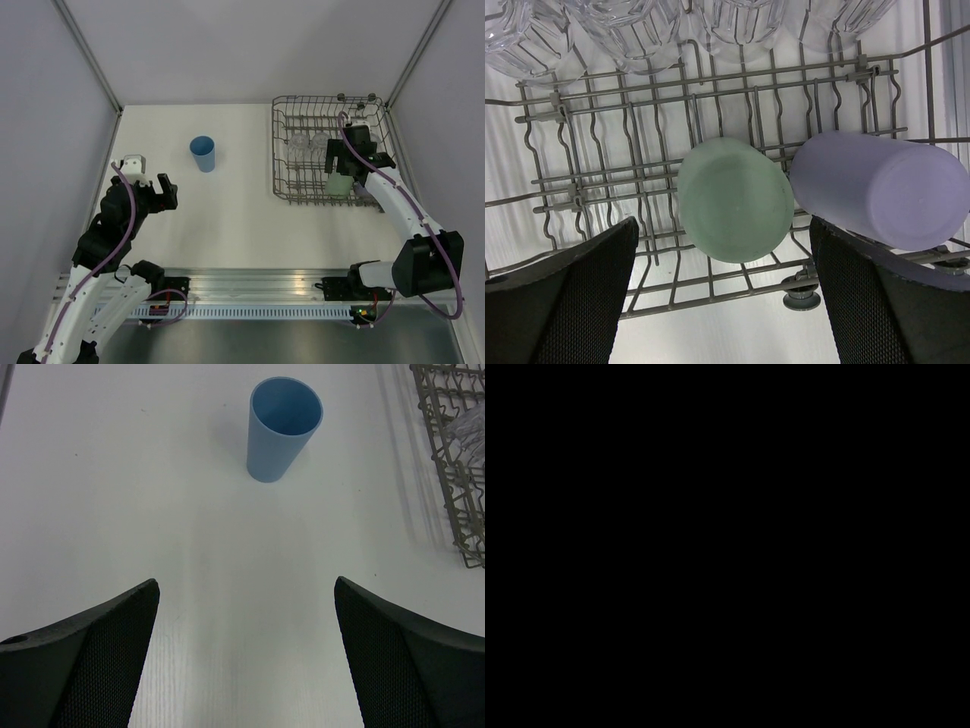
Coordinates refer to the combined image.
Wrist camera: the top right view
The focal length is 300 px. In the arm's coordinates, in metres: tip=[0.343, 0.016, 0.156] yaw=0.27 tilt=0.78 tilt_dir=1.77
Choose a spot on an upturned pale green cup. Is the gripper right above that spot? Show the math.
Upturned pale green cup: at (735, 198)
Where the gripper would land: (722, 222)
Offset right in the image ≈ 0.008 m
Offset up in the image ≈ 0.012 m
Image right, in the arm's axes = (cos(yaw), sin(yaw)) = (cos(0.27), sin(0.27)) = (0.964, 0.267)
Image up, in the arm's axes = (-sin(yaw), cos(yaw)) = (-0.267, 0.964)
Move = offset right · image right + offset up · image up = 0.008 · (0.964, 0.267) + 0.012 · (-0.267, 0.964) = (0.005, 0.014) m
New position = tip + move = (0.343, 0.016) + (0.005, 0.014) = (0.348, 0.030) m
Length of the move = √(0.005² + 0.014²) = 0.015 m
Lined up (within 0.02 m)? 0.015 < 0.02, so yes
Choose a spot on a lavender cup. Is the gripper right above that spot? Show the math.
Lavender cup: at (879, 190)
Where the gripper would land: (722, 222)
Offset right in the image ≈ 0.087 m
Offset up in the image ≈ 0.015 m
Image right, in the arm's axes = (cos(yaw), sin(yaw)) = (cos(0.27), sin(0.27)) = (0.964, 0.267)
Image up, in the arm's axes = (-sin(yaw), cos(yaw)) = (-0.267, 0.964)
Move = offset right · image right + offset up · image up = 0.087 · (0.964, 0.267) + 0.015 · (-0.267, 0.964) = (0.080, 0.038) m
New position = tip + move = (0.343, 0.016) + (0.080, 0.038) = (0.423, 0.054) m
Length of the move = √(0.080² + 0.038²) = 0.089 m
Lined up (within 0.02 m)? 0.089 ≥ 0.02, so no
